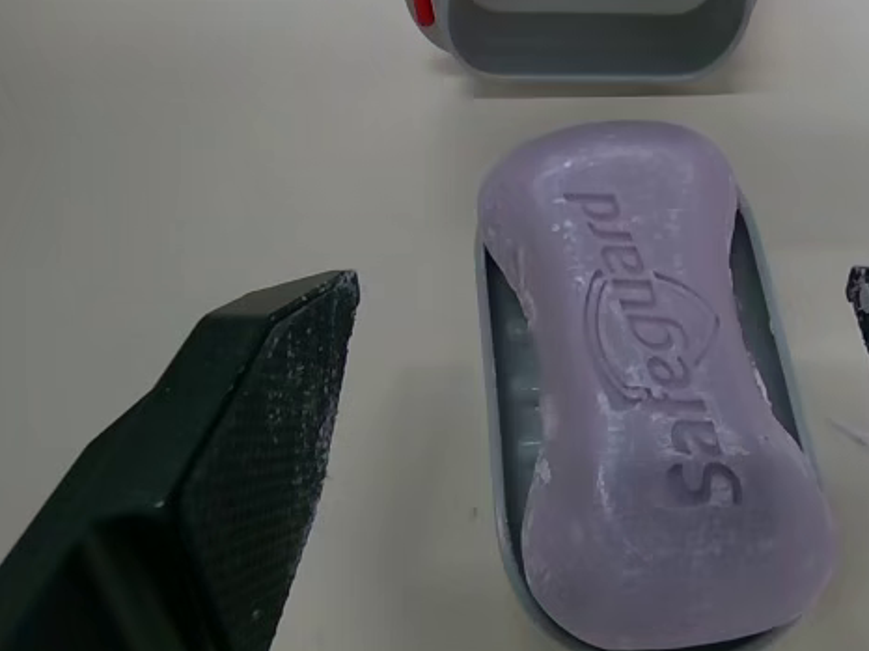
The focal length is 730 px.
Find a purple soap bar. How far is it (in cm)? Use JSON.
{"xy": [675, 528], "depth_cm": 9.8}
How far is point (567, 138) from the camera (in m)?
0.13
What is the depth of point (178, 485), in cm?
5.7
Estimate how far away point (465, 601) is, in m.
0.11
